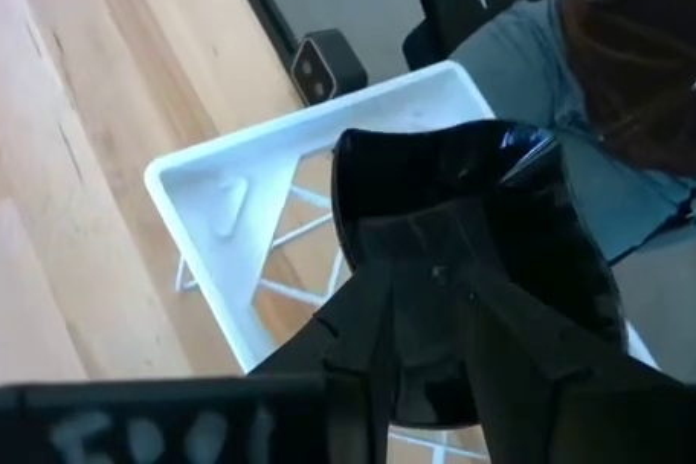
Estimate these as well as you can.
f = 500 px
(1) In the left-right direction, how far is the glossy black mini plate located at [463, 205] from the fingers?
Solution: 0.018 metres to the right
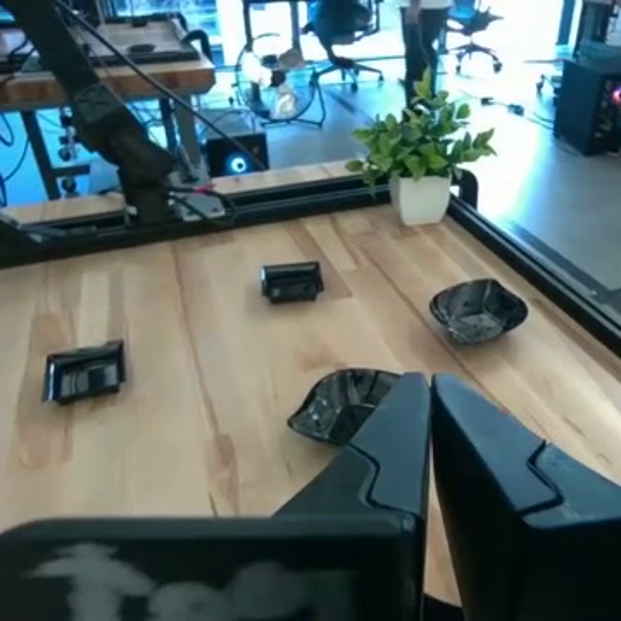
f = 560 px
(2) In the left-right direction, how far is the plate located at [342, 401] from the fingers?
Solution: 0.045 metres to the left
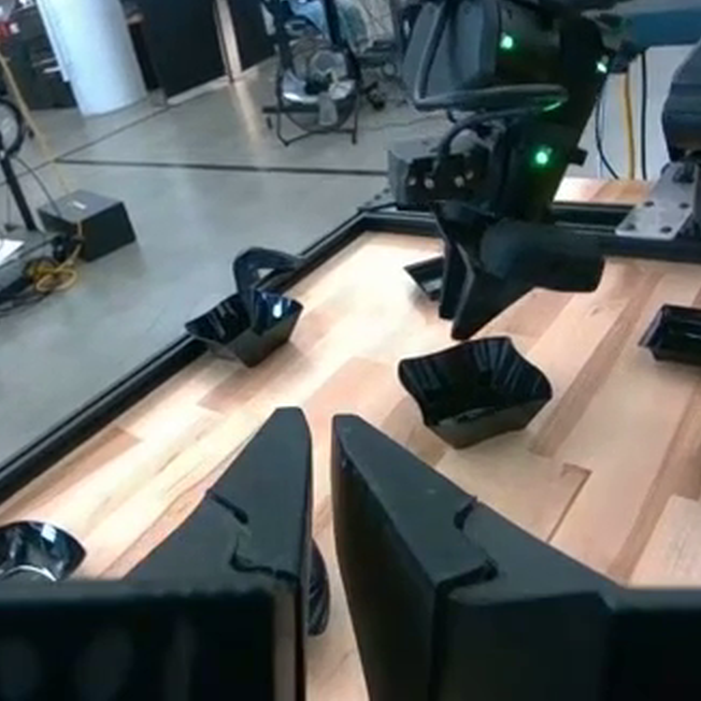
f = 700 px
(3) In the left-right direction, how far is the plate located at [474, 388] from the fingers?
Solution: 0.141 metres to the right
